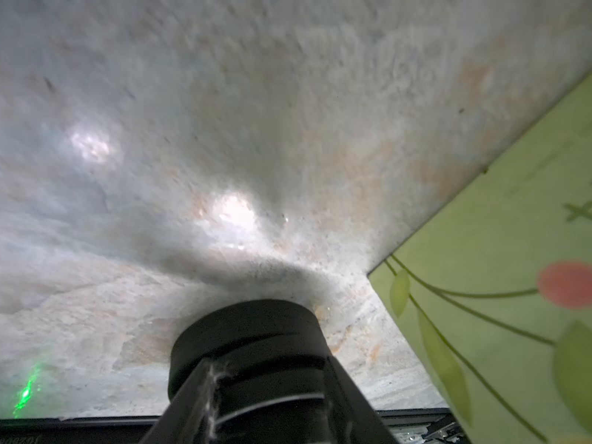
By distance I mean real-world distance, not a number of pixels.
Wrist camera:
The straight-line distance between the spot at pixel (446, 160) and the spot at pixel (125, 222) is 0.13 m.
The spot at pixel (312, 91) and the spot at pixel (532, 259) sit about 0.09 m from each other.
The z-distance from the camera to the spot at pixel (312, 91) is 0.08 m.
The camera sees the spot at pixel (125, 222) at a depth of 0.08 m.
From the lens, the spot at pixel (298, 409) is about 0.09 m away.
